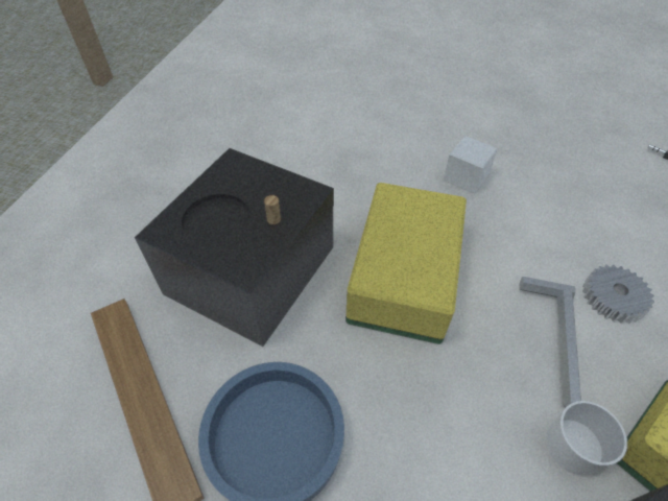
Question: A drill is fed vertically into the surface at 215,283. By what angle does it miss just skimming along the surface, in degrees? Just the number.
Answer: 1

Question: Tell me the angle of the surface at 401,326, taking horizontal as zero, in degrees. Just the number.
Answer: 88

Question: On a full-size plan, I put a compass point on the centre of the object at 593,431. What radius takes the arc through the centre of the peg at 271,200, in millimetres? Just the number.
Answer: 194

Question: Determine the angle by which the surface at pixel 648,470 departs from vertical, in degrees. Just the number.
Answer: 0

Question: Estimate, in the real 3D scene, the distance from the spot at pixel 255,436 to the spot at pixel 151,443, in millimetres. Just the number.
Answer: 53

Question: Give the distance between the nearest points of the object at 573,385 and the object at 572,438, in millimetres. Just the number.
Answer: 5

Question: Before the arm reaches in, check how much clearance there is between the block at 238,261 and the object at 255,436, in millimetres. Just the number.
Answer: 18

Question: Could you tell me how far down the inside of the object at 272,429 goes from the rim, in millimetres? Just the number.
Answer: 12

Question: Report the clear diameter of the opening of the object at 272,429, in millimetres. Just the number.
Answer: 63

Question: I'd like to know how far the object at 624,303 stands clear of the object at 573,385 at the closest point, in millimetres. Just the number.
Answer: 8

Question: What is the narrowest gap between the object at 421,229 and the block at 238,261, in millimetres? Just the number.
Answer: 22

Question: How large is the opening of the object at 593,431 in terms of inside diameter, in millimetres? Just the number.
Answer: 29

